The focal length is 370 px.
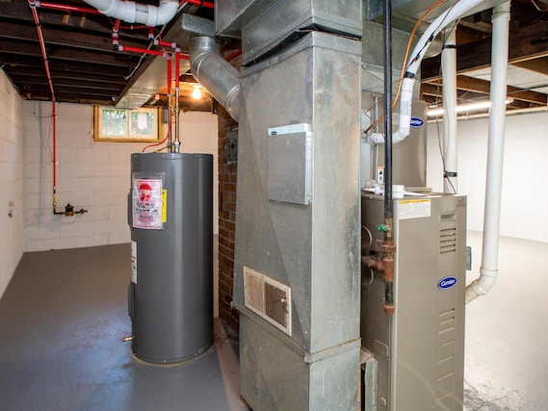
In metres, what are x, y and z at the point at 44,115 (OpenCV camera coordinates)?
(-3.65, -1.45, 6.00)

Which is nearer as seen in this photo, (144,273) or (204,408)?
(204,408)

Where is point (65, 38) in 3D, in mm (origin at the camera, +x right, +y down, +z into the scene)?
(-1745, -1394, 3137)

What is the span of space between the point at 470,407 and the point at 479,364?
0.57 metres

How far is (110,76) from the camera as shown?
4.44 meters

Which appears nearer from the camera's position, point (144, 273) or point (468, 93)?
point (144, 273)

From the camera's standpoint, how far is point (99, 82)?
483 centimetres

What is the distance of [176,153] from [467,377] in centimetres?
237

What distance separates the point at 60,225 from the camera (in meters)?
6.16

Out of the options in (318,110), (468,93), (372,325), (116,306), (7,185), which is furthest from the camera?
(468,93)

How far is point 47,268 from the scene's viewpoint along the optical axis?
16.2 feet

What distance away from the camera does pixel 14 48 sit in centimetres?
345

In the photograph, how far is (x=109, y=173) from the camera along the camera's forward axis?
21.2ft

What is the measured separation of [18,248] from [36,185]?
1.20m

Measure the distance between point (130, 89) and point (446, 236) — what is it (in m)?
4.10

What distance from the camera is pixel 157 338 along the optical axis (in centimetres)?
250

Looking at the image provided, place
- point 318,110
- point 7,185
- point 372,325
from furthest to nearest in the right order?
point 7,185 > point 372,325 > point 318,110

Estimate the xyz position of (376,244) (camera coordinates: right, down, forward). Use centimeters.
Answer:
(46, 18, 165)

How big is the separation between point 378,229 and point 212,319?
1.57 metres

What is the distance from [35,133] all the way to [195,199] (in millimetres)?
4852

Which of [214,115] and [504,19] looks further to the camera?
[214,115]

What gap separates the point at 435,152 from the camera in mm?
8451

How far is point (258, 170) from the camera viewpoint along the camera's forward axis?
1760 millimetres
